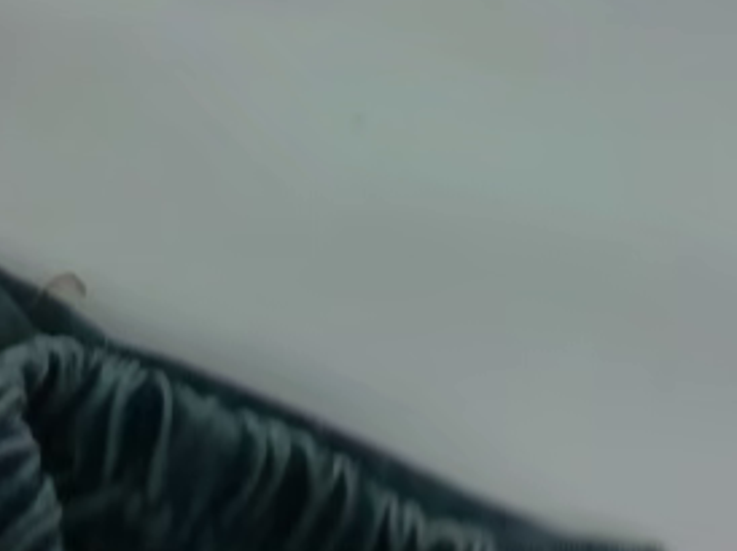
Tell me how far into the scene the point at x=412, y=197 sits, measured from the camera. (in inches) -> ~15.3 in
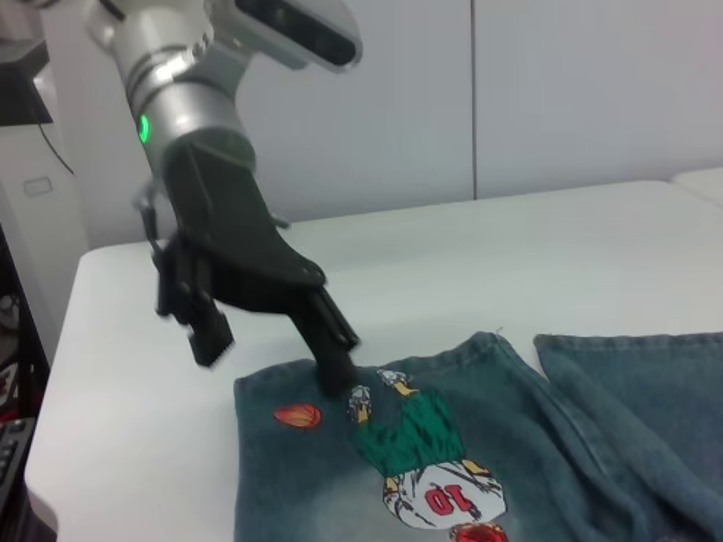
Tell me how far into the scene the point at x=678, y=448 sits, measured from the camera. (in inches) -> ~18.8 in
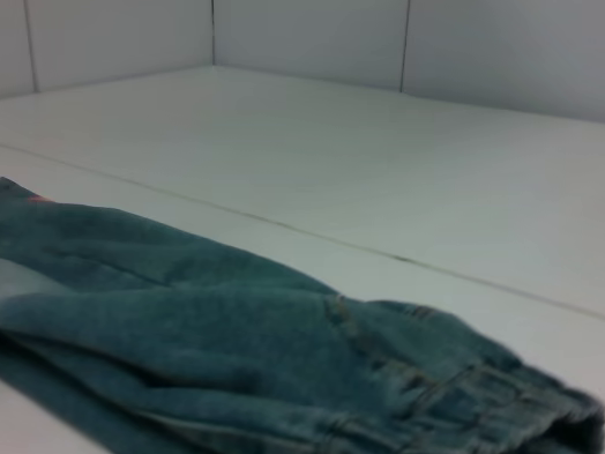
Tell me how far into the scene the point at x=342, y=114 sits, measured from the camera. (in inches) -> ~38.6 in
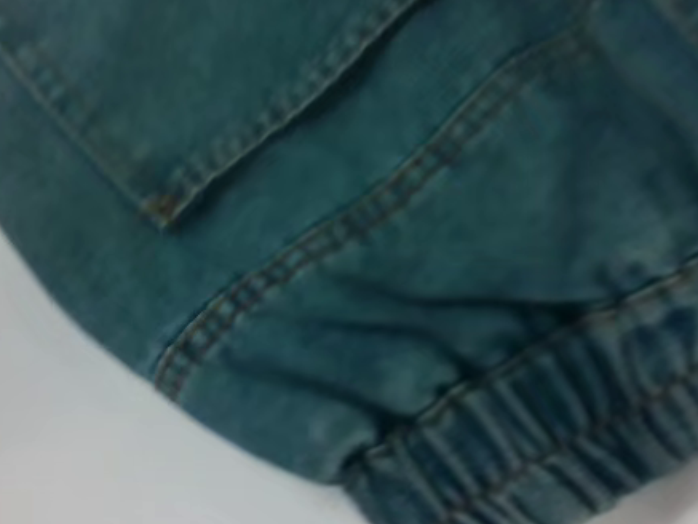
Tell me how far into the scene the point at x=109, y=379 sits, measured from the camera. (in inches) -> ~11.5 in
